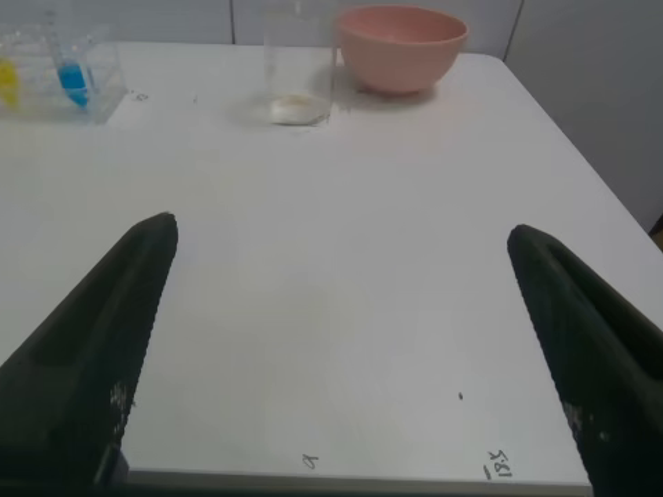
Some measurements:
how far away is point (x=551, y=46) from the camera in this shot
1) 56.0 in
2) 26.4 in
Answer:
2
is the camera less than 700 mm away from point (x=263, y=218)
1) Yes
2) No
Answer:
1
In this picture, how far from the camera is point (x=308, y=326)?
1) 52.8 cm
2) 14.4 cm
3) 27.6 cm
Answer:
3
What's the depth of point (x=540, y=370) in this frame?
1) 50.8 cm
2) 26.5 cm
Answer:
2
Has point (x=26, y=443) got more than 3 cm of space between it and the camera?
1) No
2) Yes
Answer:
2
